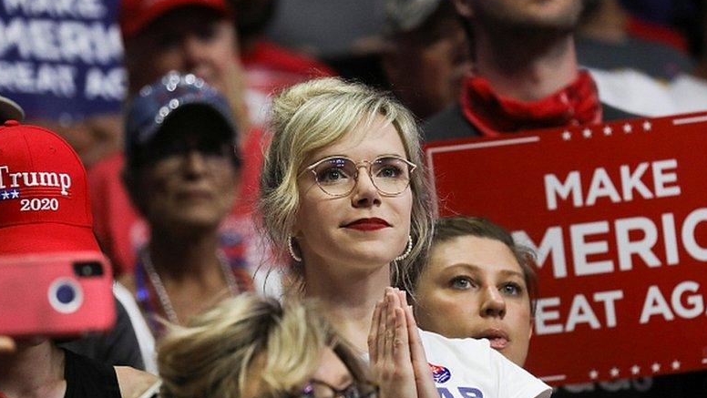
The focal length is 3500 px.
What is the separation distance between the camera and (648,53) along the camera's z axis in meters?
15.7

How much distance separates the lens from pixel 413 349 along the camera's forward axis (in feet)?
23.9

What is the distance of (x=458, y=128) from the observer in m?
10.6

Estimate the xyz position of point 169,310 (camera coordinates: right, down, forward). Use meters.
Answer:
(-0.61, 0.37, 11.62)

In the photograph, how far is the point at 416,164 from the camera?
27.6 feet

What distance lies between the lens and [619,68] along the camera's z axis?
580 inches

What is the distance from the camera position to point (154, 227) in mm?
12038

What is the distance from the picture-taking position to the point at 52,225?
771cm

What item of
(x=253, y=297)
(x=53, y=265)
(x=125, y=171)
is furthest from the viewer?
(x=125, y=171)

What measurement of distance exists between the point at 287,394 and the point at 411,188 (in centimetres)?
198

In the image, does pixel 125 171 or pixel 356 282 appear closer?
pixel 356 282

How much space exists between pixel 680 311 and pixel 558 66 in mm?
1515

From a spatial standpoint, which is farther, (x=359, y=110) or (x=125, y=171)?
(x=125, y=171)

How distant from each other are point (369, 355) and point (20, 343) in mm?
749

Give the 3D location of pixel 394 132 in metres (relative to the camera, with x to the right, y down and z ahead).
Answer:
(0.10, -0.16, 8.31)

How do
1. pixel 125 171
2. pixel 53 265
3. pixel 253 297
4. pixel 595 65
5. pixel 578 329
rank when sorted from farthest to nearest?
1. pixel 595 65
2. pixel 125 171
3. pixel 578 329
4. pixel 253 297
5. pixel 53 265

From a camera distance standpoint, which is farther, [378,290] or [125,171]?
[125,171]

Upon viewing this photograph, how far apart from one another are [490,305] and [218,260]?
3.54 metres

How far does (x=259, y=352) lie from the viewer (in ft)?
22.3

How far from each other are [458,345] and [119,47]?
6776 millimetres

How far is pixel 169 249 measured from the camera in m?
12.0

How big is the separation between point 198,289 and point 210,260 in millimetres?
186

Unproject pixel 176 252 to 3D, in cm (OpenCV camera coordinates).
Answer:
(-61, 18, 1202)
